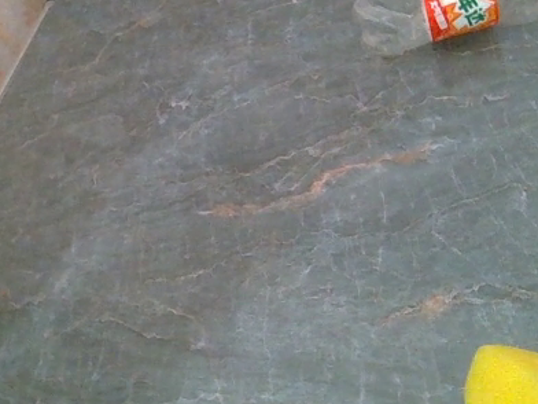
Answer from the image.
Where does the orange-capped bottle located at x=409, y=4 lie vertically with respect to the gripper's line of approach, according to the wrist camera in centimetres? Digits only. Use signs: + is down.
-1.6
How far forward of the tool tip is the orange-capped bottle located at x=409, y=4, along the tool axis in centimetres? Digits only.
29.3
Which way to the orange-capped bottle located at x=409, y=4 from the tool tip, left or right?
right
